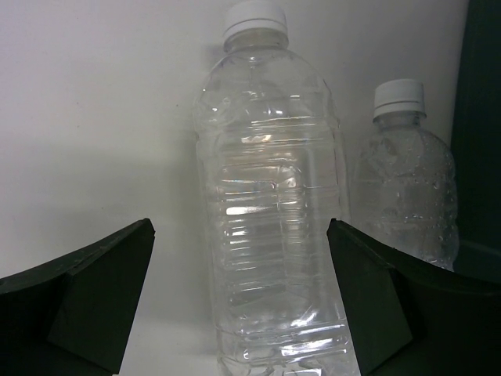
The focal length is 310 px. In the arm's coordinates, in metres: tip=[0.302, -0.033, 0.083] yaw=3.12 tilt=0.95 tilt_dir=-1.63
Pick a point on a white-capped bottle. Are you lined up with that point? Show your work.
White-capped bottle: at (404, 201)
Going straight down, the gripper lands at: (238, 221)
Error right in the picture ~ 0.096 m
Error up in the picture ~ 0.012 m
Picture right, in the arm's axes = (cos(yaw), sin(yaw)) = (cos(3.12), sin(3.12)) = (-1.000, 0.022)
Picture up, in the arm's axes = (-sin(yaw), cos(yaw)) = (-0.022, -1.000)
Move = error right * picture right + error up * picture up = 0.096 * (-1.000, 0.022) + 0.012 * (-0.022, -1.000) = (-0.096, -0.010) m
New position = tip + move = (0.302, -0.033) + (-0.096, -0.010) = (0.206, -0.043) m
Distance to move = sqrt((-0.096)**2 + (-0.010)**2) = 0.097 m
Lined up (within 0.02 m)? 0.097 >= 0.02, so no
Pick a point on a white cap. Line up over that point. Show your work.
White cap: at (399, 94)
Going straight down, the gripper lands at: (238, 221)
Error right in the picture ~ 0.100 m
Error up in the picture ~ 0.079 m
Picture right, in the arm's axes = (cos(yaw), sin(yaw)) = (cos(3.12), sin(3.12)) = (-1.000, 0.022)
Picture up, in the arm's axes = (-sin(yaw), cos(yaw)) = (-0.022, -1.000)
Move = error right * picture right + error up * picture up = 0.100 * (-1.000, 0.022) + 0.079 * (-0.022, -1.000) = (-0.102, -0.077) m
New position = tip + move = (0.302, -0.033) + (-0.102, -0.077) = (0.200, -0.110) m
Distance to move = sqrt((-0.102)**2 + (-0.077)**2) = 0.128 m
Lined up before the move (within 0.02 m)? 0.128 >= 0.02, so no
